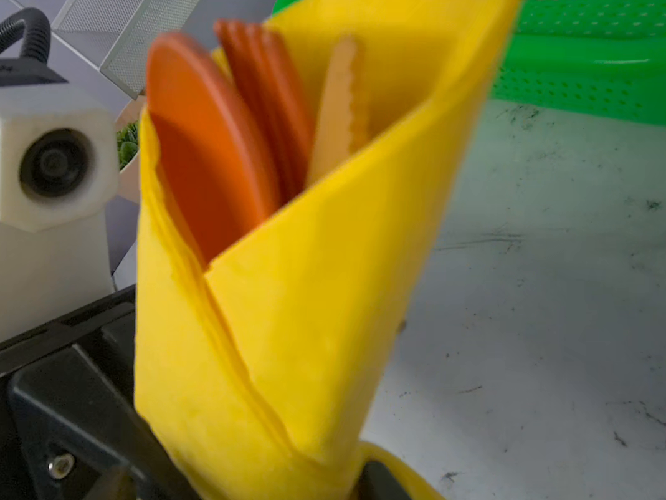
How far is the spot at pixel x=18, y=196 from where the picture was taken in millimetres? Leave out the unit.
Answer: 92
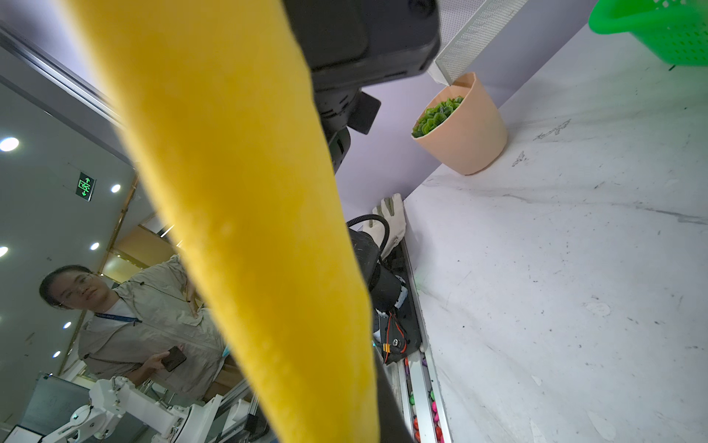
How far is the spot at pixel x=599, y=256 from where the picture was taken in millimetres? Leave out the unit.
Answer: 238
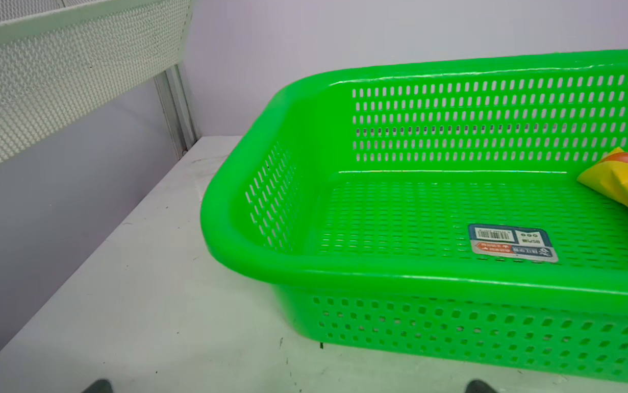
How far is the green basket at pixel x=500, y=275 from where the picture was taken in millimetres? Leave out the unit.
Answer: 128
